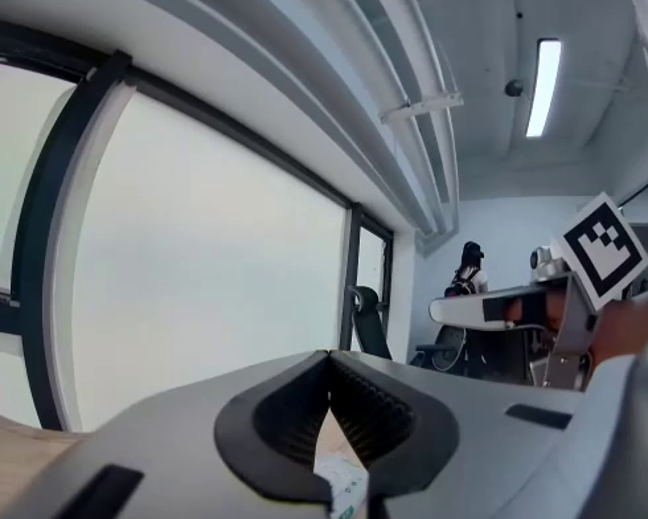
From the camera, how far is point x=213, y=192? 76.8 centimetres.
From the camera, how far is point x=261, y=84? 55.5 centimetres.
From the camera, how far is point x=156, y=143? 55.6 centimetres.
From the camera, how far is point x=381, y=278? 219.2 centimetres.
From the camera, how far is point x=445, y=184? 292.0 centimetres.
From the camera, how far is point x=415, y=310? 248.7 centimetres.
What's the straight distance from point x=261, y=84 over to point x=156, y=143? 44.7 centimetres.
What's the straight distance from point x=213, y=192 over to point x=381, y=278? 188.1 centimetres.
